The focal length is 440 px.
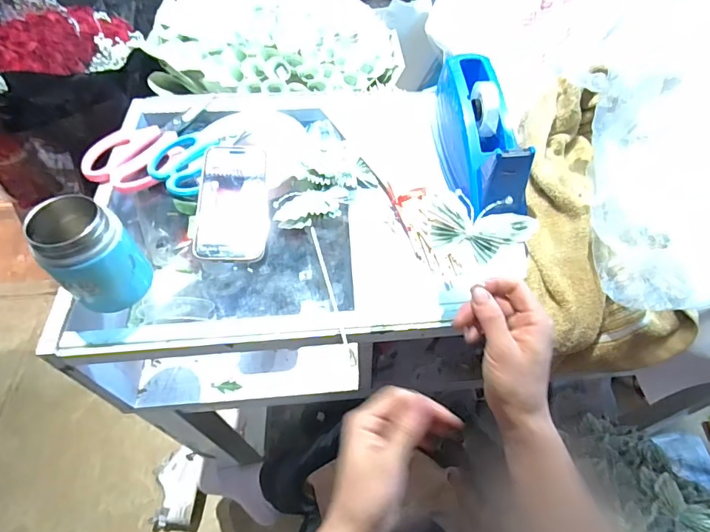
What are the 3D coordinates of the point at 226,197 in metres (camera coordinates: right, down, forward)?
(-0.143, -0.077, 0.509)

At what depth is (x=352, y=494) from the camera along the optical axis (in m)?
0.33

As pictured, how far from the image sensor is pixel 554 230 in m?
0.46

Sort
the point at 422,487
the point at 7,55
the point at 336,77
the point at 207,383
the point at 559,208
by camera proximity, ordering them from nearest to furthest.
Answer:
the point at 559,208
the point at 422,487
the point at 207,383
the point at 336,77
the point at 7,55

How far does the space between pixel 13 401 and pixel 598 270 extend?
1378 millimetres

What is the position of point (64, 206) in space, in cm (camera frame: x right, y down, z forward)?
(-25.3, -5.2, 40.6)

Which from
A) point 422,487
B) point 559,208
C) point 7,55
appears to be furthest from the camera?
point 7,55

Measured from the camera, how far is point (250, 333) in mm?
447

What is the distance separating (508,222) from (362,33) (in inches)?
26.42

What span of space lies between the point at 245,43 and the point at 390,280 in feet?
1.99

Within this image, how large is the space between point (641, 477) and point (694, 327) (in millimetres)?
350

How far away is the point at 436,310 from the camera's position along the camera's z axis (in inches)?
17.69

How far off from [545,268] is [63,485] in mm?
1183

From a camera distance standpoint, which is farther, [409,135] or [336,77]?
[336,77]

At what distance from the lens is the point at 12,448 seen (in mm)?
1119

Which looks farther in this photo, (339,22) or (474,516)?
(339,22)

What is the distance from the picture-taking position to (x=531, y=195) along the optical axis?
19.47 inches

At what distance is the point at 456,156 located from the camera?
1.757 feet

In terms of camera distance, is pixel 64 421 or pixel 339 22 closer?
pixel 339 22

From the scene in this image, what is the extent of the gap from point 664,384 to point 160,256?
666 millimetres

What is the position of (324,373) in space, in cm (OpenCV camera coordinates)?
(-3.9, 14.3, 58.5)

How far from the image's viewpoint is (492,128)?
0.49 m

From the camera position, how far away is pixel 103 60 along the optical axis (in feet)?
3.31
